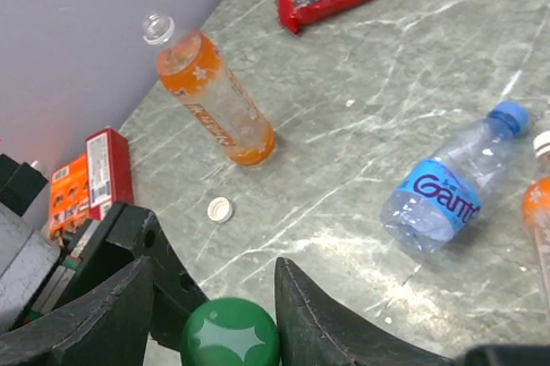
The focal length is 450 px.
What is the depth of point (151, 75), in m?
0.756
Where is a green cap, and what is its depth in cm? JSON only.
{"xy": [230, 341], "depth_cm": 12.8}
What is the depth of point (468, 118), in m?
0.453
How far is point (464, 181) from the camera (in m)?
0.379
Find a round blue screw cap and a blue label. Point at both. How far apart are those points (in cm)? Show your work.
Round blue screw cap: at (507, 111), depth ≈ 40.4 cm
Blue label: at (431, 179), depth ≈ 37.7 cm
Difference across the image ≈ 10.5 cm
Depth difference = 40.4 - 37.7 = 2.7 cm
Straight-line distance = √(difference across the image² + depth difference²) = √(10.5² + 2.7²) = 10.8 cm
